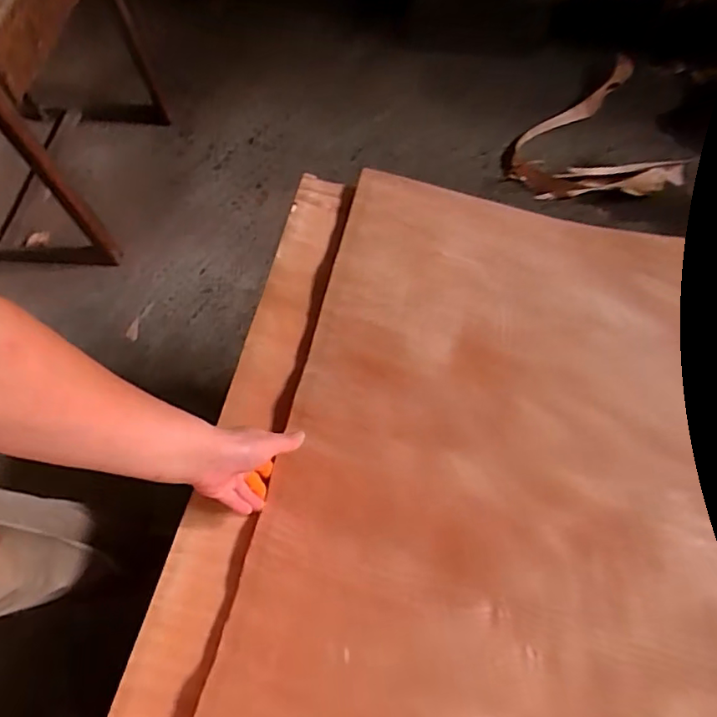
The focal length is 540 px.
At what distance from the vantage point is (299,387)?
63.2 centimetres

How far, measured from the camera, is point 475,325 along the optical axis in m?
0.656

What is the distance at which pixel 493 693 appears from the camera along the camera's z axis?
49.7cm

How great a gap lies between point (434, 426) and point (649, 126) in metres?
1.180

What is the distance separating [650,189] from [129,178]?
133.2 cm

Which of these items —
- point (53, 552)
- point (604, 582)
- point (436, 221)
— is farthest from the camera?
point (436, 221)

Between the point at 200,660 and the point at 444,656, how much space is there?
0.235 m

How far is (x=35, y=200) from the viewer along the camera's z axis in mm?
1355

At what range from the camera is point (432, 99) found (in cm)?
162.5

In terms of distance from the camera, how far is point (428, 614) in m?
0.531

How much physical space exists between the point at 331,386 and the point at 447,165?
37.46 inches

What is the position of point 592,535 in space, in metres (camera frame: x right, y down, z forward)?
(0.238, 0.179, 0.552)

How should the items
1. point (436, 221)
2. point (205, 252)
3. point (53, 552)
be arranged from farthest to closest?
point (205, 252) → point (436, 221) → point (53, 552)

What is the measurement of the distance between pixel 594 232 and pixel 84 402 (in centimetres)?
65.2

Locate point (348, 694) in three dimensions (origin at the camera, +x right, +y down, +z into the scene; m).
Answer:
(-0.010, 0.307, 0.497)

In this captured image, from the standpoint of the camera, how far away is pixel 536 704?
1.616ft

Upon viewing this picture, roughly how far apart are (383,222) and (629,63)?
1.125m

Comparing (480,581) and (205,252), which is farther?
(205,252)

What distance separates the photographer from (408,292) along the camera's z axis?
67.2 cm

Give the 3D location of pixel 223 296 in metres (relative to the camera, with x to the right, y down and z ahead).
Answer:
(-0.319, -0.147, 1.287)

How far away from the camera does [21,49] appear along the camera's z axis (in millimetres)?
978

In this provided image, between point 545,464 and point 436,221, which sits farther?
point 436,221

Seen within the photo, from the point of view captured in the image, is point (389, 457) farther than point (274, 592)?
Yes
